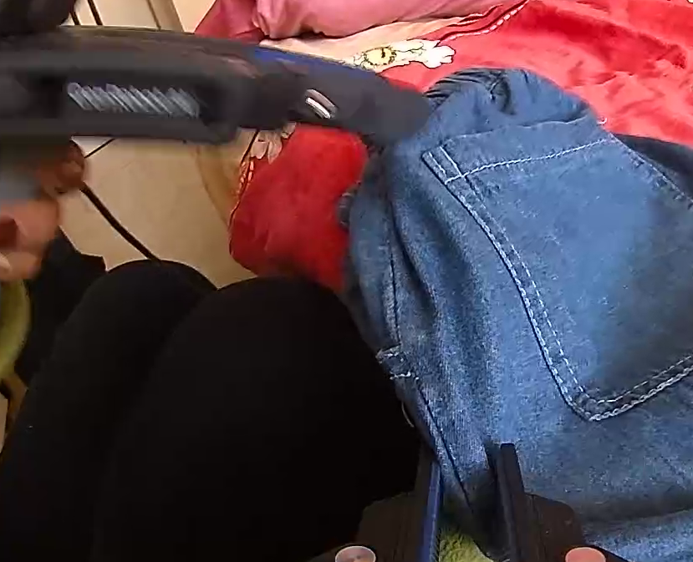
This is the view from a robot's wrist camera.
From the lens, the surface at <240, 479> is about 6.5in away.
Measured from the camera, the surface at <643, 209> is 6.9in away.
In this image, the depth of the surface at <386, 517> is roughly 3.5in.
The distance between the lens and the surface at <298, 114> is 5.3in.
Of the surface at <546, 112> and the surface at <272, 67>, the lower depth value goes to the surface at <272, 67>.
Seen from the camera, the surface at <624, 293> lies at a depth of 6.1in.
